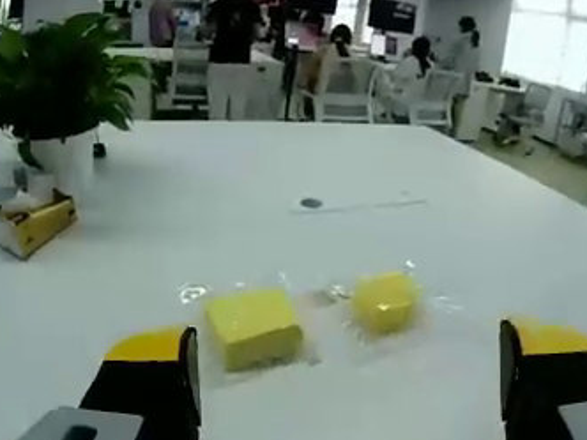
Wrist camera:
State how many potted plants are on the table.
One
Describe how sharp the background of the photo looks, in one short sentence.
The background looks blurry and lacks fine detail.
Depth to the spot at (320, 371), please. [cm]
around 35.9 centimeters
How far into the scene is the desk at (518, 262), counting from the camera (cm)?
around 54.4 centimeters
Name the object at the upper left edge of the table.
A green leafy potted plant
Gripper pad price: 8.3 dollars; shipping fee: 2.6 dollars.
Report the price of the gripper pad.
The gripper pad costs 8.3 dollars.
